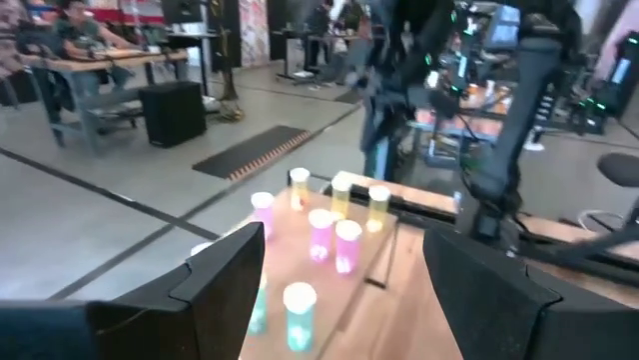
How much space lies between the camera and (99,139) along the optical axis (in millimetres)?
3351

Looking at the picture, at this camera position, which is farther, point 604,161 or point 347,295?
point 604,161

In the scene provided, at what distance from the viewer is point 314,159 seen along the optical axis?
3077 mm

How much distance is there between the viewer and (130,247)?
74.05 inches

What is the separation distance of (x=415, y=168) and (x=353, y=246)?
7.729 ft

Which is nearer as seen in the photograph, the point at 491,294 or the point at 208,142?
the point at 491,294

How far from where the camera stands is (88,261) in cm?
176.4

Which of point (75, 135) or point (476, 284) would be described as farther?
point (75, 135)

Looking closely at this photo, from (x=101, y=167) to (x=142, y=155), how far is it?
1.176 ft

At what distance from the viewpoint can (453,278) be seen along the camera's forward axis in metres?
0.087

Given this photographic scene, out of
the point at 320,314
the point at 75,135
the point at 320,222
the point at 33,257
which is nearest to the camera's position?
the point at 320,314

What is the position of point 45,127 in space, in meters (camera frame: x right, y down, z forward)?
(-3.105, -0.620, 3.597)

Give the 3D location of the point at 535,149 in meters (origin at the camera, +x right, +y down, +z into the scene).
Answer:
(2.329, -0.361, 3.488)

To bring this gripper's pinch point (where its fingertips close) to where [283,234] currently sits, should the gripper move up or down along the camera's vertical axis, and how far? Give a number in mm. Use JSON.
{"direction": "down", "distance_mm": 52}

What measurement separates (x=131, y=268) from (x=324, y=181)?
4.969ft

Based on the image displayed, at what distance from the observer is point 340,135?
3.681 meters

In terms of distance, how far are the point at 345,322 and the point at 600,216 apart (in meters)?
2.701

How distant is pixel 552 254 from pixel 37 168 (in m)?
3.592

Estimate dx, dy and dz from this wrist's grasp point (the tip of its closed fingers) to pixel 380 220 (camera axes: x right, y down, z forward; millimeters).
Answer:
(77, 36, 364)

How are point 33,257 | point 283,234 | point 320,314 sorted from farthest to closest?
point 33,257 > point 283,234 > point 320,314

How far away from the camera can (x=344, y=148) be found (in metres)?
3.345

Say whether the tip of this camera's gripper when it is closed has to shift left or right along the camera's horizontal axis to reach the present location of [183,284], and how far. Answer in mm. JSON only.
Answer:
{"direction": "left", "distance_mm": 38}

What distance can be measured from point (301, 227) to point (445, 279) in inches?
14.87

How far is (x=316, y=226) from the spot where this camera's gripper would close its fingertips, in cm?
26.5

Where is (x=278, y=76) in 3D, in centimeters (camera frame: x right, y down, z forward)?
(-81.6, -199.1, 606.7)

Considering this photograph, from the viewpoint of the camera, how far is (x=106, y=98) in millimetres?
3053

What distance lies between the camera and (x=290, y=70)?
598.7 centimetres
